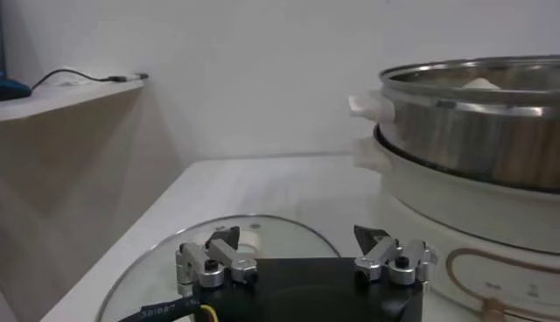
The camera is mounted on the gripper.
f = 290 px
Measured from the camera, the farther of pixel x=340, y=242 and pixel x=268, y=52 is pixel x=268, y=52.
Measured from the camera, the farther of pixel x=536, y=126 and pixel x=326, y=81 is pixel x=326, y=81.
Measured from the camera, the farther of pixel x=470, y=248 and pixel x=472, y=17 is pixel x=472, y=17.
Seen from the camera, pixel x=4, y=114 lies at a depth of 387 millimetres.
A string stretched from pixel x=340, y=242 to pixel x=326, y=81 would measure 387 millimetres.
